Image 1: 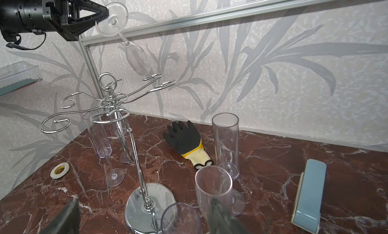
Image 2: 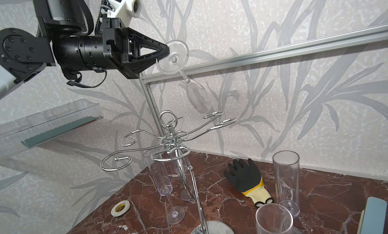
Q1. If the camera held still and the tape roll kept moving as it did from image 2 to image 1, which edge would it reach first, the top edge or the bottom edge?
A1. the top edge

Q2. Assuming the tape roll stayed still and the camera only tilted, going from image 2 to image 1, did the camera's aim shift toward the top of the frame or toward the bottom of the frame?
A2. toward the bottom of the frame

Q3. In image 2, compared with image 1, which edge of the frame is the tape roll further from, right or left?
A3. left

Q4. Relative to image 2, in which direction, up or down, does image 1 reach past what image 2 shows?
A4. down

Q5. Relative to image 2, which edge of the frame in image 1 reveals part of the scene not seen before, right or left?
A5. right

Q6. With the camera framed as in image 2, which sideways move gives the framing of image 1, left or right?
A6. right

